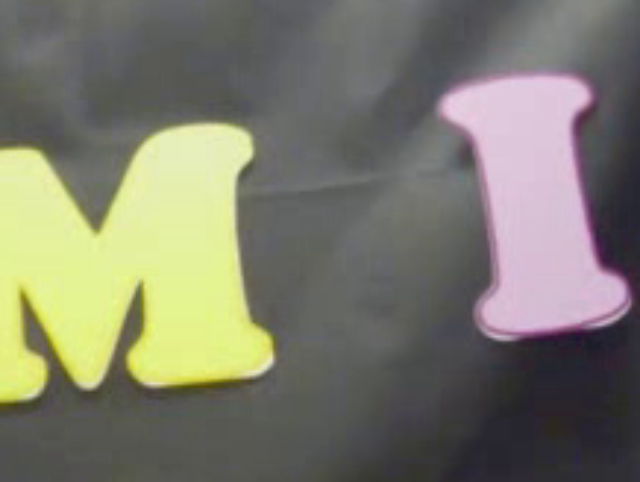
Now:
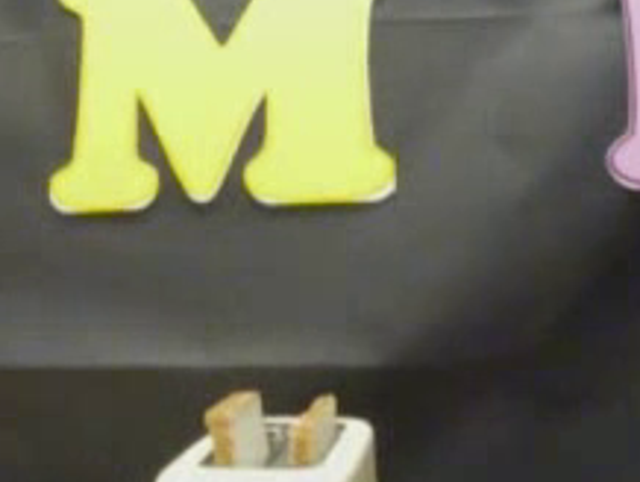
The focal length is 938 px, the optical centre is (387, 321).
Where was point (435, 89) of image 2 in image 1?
[304, 261]
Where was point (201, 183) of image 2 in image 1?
[87, 370]
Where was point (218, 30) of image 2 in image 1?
[92, 218]
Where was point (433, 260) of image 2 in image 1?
[317, 426]
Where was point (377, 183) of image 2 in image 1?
[255, 359]
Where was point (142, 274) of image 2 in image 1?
[39, 460]
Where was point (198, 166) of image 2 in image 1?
[82, 353]
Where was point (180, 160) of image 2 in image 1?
[65, 348]
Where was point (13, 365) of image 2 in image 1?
out of view
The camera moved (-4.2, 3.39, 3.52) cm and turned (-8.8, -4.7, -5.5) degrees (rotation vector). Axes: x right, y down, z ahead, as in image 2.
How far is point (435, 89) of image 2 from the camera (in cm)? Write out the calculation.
Same point in image 1: (304, 261)
Lens distortion: too large to triangulate
Depth ≈ 85.9 cm
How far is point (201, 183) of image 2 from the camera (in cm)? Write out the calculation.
Same point in image 1: (87, 370)
Lens distortion: too large to triangulate
Depth ≈ 87.7 cm
